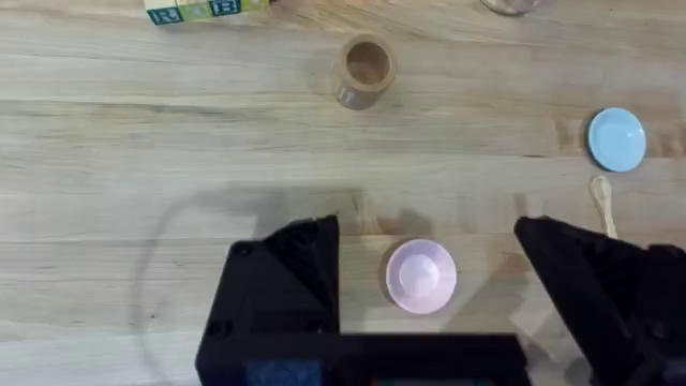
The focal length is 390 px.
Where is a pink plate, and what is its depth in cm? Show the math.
Position in the image: (421, 276)
Edges: (416, 239), (423, 314)
Apparent size = √((423 - 416)² + (314 - 239)²) = 75 px
Actual size ≈ 8.0 cm
Distance = focal length × actual size / apparent size = 390 × 8.0 / 75 = 41.6 cm
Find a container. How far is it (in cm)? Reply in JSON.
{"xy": [366, 65], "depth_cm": 41.7}
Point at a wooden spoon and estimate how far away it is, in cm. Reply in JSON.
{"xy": [604, 202], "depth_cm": 47.5}
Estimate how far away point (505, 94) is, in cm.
46.8
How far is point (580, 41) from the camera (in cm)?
49.2
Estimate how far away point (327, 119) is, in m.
0.43
